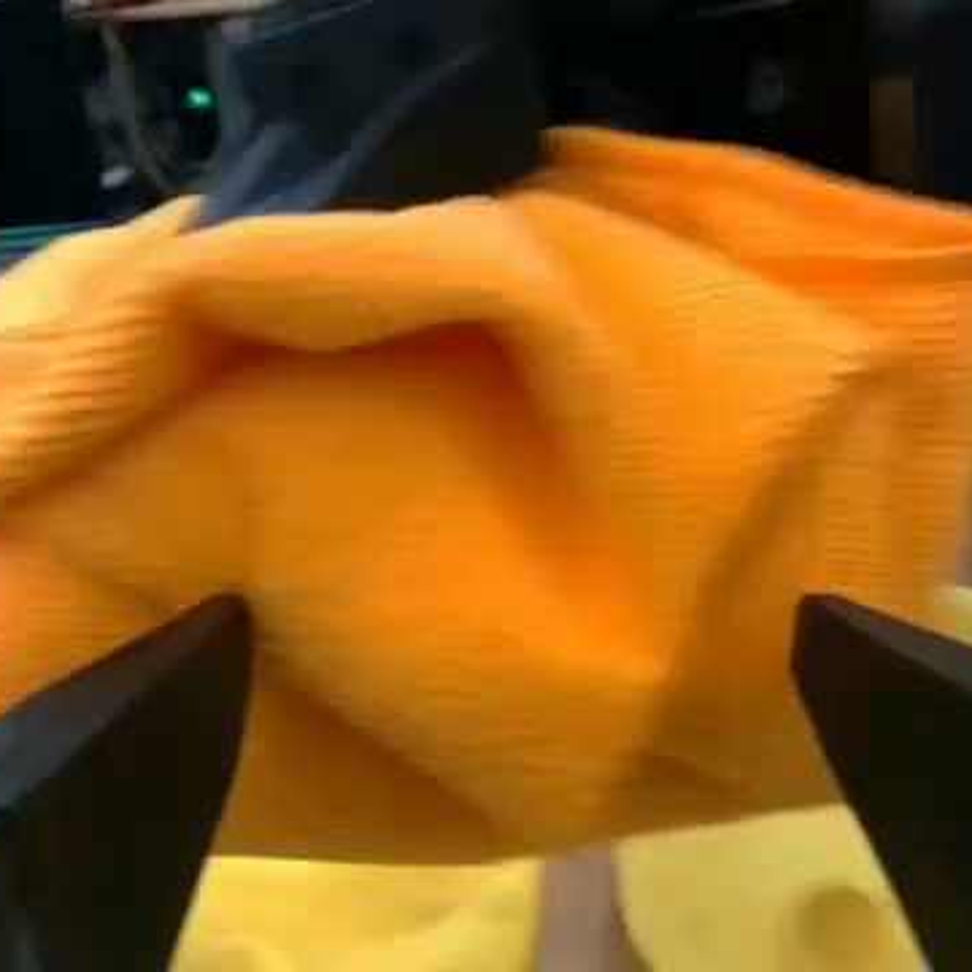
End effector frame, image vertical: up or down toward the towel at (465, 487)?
Up

